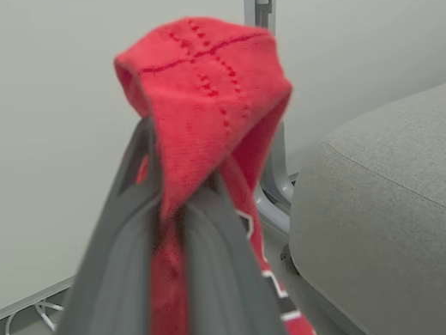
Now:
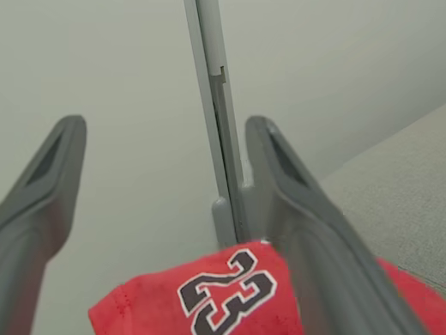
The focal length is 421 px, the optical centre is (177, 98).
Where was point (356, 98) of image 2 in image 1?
[400, 50]
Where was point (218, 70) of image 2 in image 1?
out of view
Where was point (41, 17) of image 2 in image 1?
out of view
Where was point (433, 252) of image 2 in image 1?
out of view
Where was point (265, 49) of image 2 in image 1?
out of view
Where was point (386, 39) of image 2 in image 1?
out of view
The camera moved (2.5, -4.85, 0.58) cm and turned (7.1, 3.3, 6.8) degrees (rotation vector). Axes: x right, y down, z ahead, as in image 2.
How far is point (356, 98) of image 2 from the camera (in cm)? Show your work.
Match in image 1: (400, 50)
Lens distortion: small
With the camera's turn undone = (400, 50) rotated by (-7.1, -3.3, -6.8) degrees = (364, 79)
Disparity in y = 79 - 98 = -19 px
Pixels from centre = 79 - 98 = -19 px
Depth = (focal length * move down - pixels from centre * move ahead) / disparity = (421 * (-4.85) - (-19) * 0.58) / (-19) = (-2041.85 - (-11.02)) / (-19) = -2030.83 / (-19) = 106.9 cm
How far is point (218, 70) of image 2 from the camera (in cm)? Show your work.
Match in image 1: out of view, so can't triangulate
Depth by eye ~ 82.9 cm
